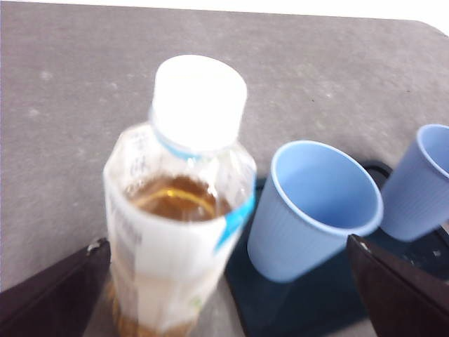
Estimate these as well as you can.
the jasmine tea bottle at pixel <175, 210> vert. offset from the gripper's centerline, wrist cam: Up 1.3 cm
the jasmine tea bottle at pixel <175, 210> L-R distance from jaws: Left 2.2 cm
